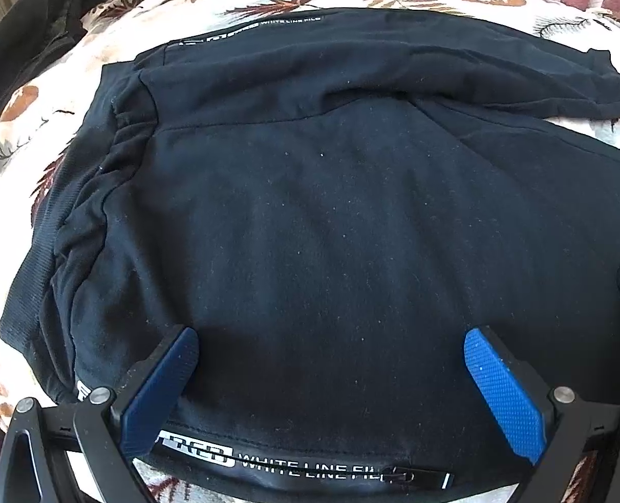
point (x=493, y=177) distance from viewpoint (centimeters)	13.1
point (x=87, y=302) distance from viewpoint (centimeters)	11.0
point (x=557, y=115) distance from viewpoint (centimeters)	15.7
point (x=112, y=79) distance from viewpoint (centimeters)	20.5
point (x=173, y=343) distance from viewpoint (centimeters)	9.4
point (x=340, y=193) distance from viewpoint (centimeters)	13.5
